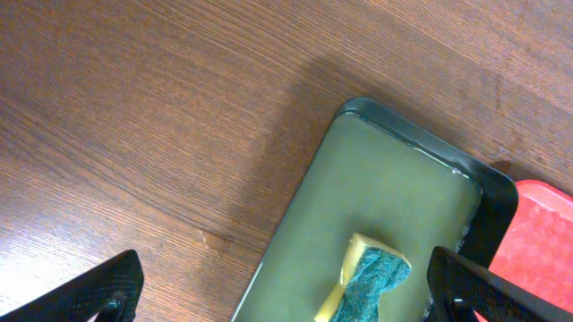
The spot at (x=124, y=72) has a depth from the camera of 0.26 metres.
The spot at (x=178, y=266) sits 0.27 metres from the camera.
The spot at (x=55, y=155) is at a depth of 0.26 metres.
The vector from the spot at (x=384, y=154) to the spot at (x=175, y=150) has a length of 0.20 metres.
The spot at (x=175, y=150) appears at a camera distance of 0.27 metres.
From the lens, the spot at (x=124, y=90) is about 0.26 metres away.
Looking through the camera, the spot at (x=309, y=259) is about 0.28 metres away.
